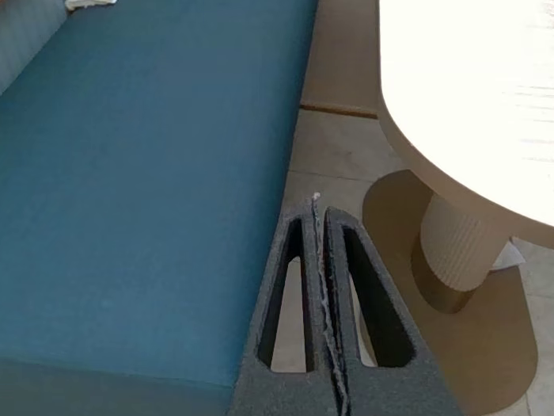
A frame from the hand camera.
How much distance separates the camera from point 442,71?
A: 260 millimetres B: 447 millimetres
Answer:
B
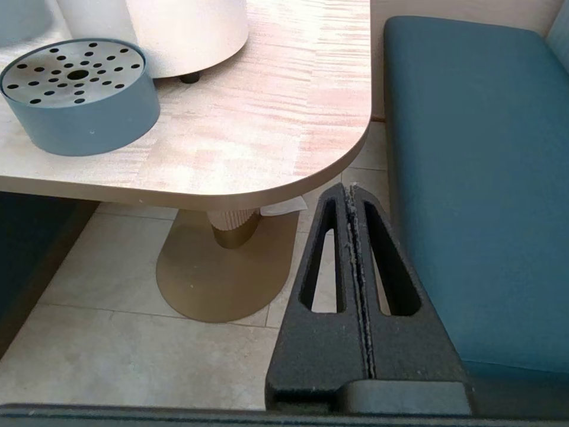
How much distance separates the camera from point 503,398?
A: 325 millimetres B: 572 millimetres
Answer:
B
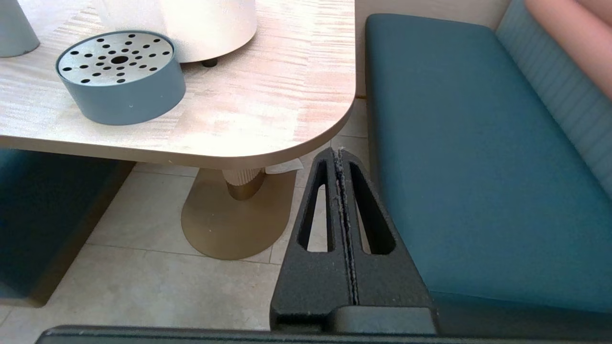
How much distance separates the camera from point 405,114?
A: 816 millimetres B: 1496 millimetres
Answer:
A
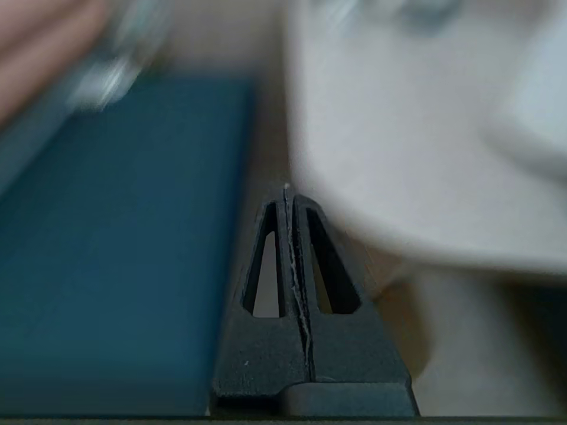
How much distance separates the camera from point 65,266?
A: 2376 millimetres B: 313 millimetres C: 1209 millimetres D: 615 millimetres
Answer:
D
